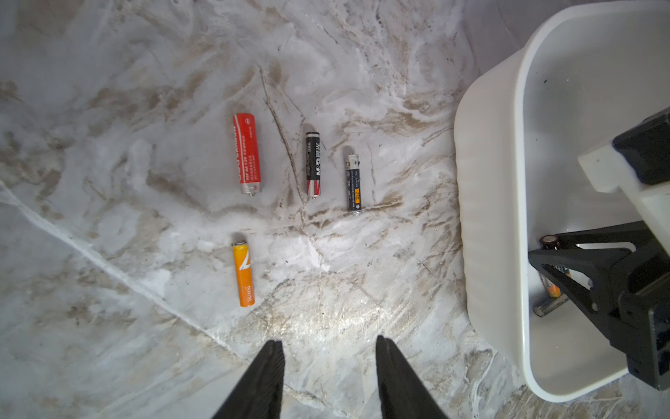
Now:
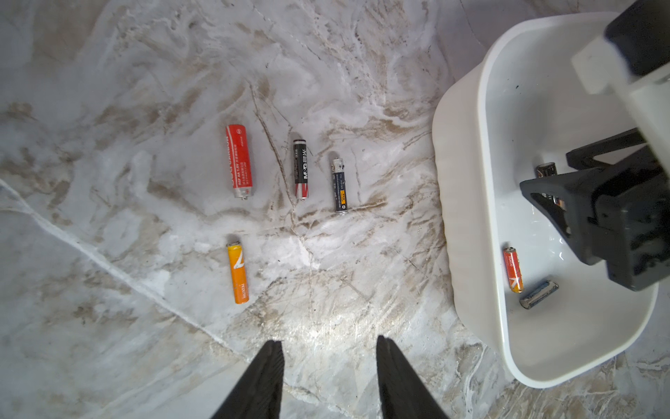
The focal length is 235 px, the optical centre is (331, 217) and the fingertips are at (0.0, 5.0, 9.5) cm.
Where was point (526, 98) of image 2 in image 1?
[554, 93]
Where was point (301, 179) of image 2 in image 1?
[313, 175]
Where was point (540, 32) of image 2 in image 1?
[584, 21]
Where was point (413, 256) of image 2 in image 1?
[427, 260]
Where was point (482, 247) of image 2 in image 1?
[506, 252]
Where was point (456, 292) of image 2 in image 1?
[469, 297]
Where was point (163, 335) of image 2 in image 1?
[163, 338]
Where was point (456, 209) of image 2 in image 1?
[477, 212]
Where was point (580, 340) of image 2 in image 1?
[597, 352]
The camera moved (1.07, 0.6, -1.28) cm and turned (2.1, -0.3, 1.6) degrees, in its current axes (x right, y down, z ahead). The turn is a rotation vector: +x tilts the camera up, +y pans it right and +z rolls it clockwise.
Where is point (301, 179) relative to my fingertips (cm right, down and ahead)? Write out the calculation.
Same point in image 1: (313, 175)
Lens distortion: small
With the camera's turn undone = (313, 175) rotated by (-2.1, 0.3, -1.6) degrees = (313, 184)
Parallax in x = 313 − 301 = 12 px
Pixels from centre = 313 − 331 = -18 px
Depth = (focal length × move right − pixels from centre × move ahead) ÷ parallax = (235 × 1.07 − (-18) × (-1.28)) ÷ 12 = (251.45 − 23.04) ÷ 12 = 228.41 ÷ 12 = 19.0 cm
Right of the camera ≈ -2.4 cm
Down from the camera ≈ -2.9 cm
From the fingertips = (right, down, depth) − fingertips = (-2.4, -2.9, 19.0) − (0.0, 5.0, 9.5) = (-2.4, -7.9, 9.5) cm
Is that point where the fingertips would close? no
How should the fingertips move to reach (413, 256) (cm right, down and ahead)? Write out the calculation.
Same point in image 1: (427, 260)
Lens distortion: small
With the camera's turn undone = (427, 260) rotated by (-2.1, 0.3, -1.6) degrees = (430, 266)
Parallax in x = 430 − 413 = 17 px
Pixels from centre = 430 − 331 = 99 px
Depth = (focal length × move right − pixels from centre × move ahead) ÷ parallax = (235 × 1.07 − 99 × (-1.28)) ÷ 17 = (251.45 − (-126.72)) ÷ 17 = 378.17 ÷ 17 = 22.2 cm
Right of the camera ≈ 7.8 cm
Down from the camera ≈ 3.4 cm
From the fingertips = (right, down, depth) − fingertips = (7.8, 3.4, 22.2) − (0.0, 5.0, 9.5) = (7.8, -1.6, 12.7) cm
Is that point where the fingertips would close? no
